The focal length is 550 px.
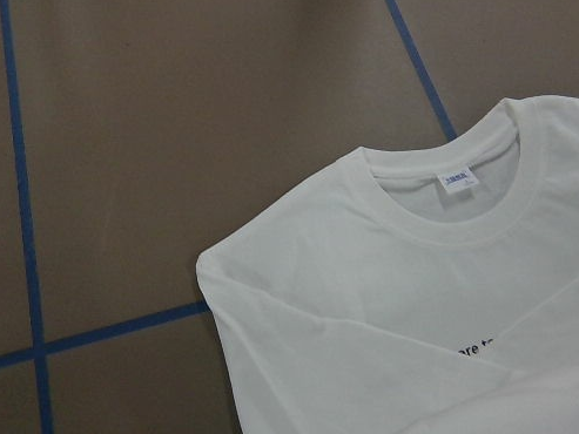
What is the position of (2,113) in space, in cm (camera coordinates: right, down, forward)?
(-28.1, -10.2, 53.7)

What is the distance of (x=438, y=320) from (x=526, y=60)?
0.28m

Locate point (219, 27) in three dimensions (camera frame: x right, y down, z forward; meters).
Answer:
(-0.073, -0.197, 0.569)

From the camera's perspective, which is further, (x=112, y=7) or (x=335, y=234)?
(x=112, y=7)

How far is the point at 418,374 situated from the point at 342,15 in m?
0.36

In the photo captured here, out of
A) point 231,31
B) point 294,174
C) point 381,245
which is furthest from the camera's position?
point 231,31

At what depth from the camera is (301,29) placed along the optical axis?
565 mm

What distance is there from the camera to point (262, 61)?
1.811 ft

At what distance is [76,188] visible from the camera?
1.655 feet

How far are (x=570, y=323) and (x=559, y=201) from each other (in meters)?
0.11

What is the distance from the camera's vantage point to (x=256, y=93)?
1.767 feet

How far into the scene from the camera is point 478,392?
42.6 centimetres

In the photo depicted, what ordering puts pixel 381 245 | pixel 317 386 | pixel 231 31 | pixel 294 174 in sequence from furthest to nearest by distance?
pixel 231 31
pixel 294 174
pixel 381 245
pixel 317 386

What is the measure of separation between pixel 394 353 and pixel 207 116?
279mm

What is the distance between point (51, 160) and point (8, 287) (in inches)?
4.92

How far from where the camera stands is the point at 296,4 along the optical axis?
1.894 ft

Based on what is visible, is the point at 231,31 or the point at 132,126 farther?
the point at 231,31

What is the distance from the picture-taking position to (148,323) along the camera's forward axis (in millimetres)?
457

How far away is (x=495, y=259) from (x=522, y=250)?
0.03 metres

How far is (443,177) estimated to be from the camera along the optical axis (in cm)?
49.8

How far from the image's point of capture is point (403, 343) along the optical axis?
44.2cm

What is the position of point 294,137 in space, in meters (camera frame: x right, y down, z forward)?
(0.004, -0.075, 0.519)
